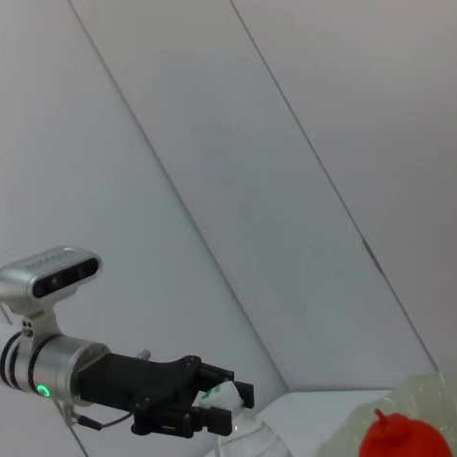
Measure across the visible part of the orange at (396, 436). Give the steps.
True size: about 6.9 cm
Endpoints: (364, 436), (441, 436)
Size in the image = 441 - 364 = 77 px
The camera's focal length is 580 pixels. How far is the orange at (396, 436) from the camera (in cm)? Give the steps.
Depth = focal length * true size / size in the image = 580 * 6.9 / 77 = 52.0 cm
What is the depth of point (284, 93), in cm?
71.3
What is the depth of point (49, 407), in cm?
89.1
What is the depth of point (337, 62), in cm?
62.7
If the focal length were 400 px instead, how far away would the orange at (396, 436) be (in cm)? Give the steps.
Depth = focal length * true size / size in the image = 400 * 6.9 / 77 = 35.8 cm
